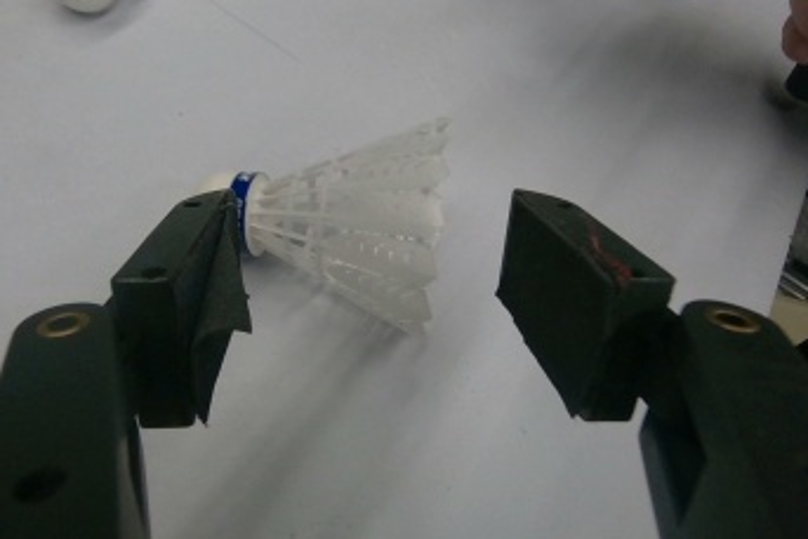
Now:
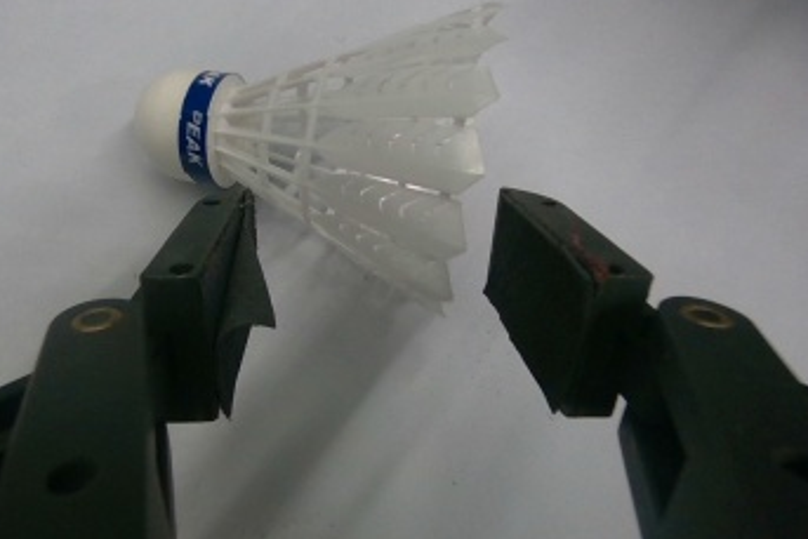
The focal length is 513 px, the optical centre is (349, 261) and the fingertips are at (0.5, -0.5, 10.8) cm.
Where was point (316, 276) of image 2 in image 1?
[326, 323]
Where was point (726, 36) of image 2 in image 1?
[629, 135]
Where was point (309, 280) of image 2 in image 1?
[320, 327]
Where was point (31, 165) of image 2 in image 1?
[103, 246]
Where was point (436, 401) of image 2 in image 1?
[427, 419]
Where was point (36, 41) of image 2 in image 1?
[110, 158]
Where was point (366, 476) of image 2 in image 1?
[370, 482]
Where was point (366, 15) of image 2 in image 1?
[356, 130]
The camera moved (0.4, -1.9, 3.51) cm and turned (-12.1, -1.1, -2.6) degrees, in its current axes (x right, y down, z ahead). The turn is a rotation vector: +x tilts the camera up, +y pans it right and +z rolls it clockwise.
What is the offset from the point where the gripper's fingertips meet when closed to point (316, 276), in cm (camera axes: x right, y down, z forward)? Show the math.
Same point in image 1: (326, 323)
Lens distortion: small
Corrected for the turn = (326, 323) rotated by (12.1, 1.1, 2.6) degrees = (336, 213)
Shift in y = 213 - 276 = -63 px
Pixels from centre = 213 - 261 = -48 px
Depth = (focal length · move down - pixels from centre · move ahead) / shift = (513 · (-1.9) - (-48) · 3.51) / (-63) = (-974.7 - (-168.48)) / (-63) = -806.22 / (-63) = 12.8 cm
Right of the camera = (x - centre x) · depth / focal length = (316 - 349) · 12.8 / 513 = -0.8 cm
Down from the camera = (y - centre y) · depth / focal length = (276 - 261) · 12.8 / 513 = 0.4 cm
Offset = (right, down, depth) - fingertips = (-0.8, 0.4, 12.8) - (0.5, -0.5, 10.8) = (-1.3, 0.9, 2.0) cm
Would closing now pinch that exact spot? no
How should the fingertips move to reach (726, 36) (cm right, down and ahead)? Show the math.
Same point in image 1: (629, 135)
Lens distortion: small
Corrected for the turn = (629, 135) rotated by (12.1, 1.1, 2.6) degrees = (673, 24)
Shift in x = 673 - 726 = -53 px
Pixels from centre = 673 - 349 = 324 px
Depth = (focal length · move right - pixels from centre · move ahead) / shift = (513 · 0.4 - 324 · 3.51) / (-53) = (205.2 - 1137.24) / (-53) = -932.04 / (-53) = 17.6 cm
Right of the camera ≈ 13.1 cm
Down from the camera ≈ -7.8 cm
Offset = (right, down, depth) - fingertips = (13.1, -7.8, 17.6) - (0.5, -0.5, 10.8) = (12.6, -7.3, 6.8) cm
Would closing now pinch that exact spot? no
